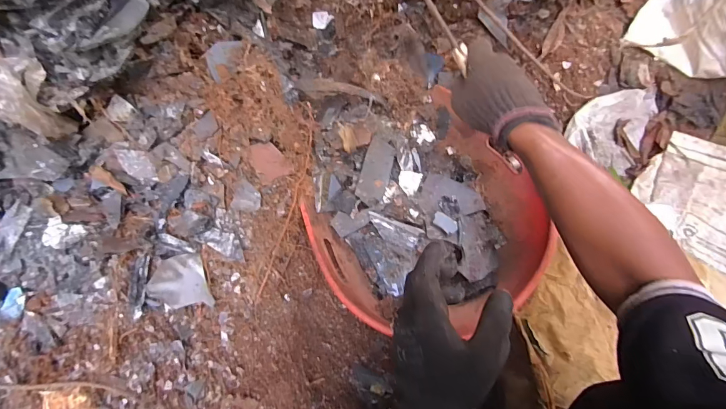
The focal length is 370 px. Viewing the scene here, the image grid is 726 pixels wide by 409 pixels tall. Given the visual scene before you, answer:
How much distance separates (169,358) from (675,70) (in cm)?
106.3

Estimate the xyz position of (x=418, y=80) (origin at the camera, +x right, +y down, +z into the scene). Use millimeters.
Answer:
(110, -242, 723)

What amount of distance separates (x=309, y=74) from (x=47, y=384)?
65.0cm

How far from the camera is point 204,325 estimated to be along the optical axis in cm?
56.4

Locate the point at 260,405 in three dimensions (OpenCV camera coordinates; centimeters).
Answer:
(-15.7, 30.7, 56.2)

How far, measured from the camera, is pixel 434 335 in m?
0.297

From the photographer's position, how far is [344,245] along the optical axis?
664 millimetres

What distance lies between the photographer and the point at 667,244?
332 mm

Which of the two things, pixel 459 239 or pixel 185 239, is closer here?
pixel 185 239

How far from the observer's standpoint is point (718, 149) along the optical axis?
708 mm

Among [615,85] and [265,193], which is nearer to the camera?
[265,193]

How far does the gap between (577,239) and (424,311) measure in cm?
18.8

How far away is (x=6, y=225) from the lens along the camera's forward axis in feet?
1.793

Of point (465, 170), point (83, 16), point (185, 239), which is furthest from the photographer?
point (465, 170)

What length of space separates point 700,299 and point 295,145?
1.736 ft

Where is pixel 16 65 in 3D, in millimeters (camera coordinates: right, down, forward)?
(-418, -168, 444)

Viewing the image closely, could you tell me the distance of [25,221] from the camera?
55.2 centimetres

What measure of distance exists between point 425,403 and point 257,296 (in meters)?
0.370

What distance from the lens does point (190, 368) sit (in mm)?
552

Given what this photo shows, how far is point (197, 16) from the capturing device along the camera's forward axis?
0.628 meters

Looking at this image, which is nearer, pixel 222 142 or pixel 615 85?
pixel 222 142

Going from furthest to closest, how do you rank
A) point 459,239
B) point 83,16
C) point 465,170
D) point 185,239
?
point 465,170
point 459,239
point 185,239
point 83,16

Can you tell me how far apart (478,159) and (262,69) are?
0.420m
